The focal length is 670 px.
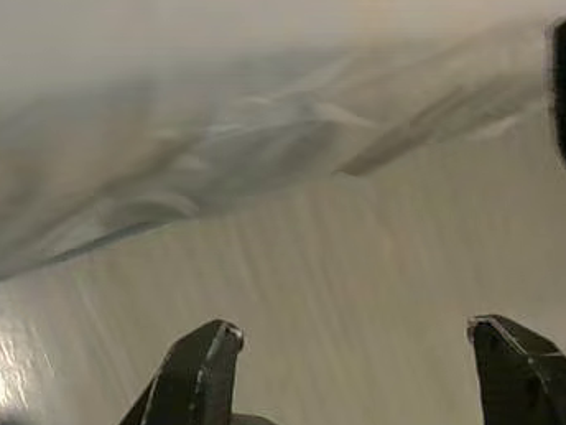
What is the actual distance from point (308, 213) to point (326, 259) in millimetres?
61

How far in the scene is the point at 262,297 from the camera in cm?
74.1

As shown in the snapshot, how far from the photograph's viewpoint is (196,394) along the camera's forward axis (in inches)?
3.22

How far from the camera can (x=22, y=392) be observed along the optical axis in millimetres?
563

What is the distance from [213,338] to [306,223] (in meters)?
0.716

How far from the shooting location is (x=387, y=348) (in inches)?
33.87

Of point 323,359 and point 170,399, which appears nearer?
point 170,399

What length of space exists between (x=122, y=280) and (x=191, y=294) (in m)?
0.076

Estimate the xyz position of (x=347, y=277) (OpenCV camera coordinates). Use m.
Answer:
(0.081, 0.082, 0.840)

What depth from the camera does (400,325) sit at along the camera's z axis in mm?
888

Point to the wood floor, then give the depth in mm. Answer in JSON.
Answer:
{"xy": [321, 294], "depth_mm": 803}

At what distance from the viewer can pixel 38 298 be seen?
58.1 cm

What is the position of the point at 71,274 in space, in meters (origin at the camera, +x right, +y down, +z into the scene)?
(-0.188, 0.056, 0.603)

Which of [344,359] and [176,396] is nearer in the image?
[176,396]

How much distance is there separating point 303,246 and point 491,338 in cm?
69.8

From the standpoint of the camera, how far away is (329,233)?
0.834m

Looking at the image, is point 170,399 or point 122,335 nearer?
point 170,399

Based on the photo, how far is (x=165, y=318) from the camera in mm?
655
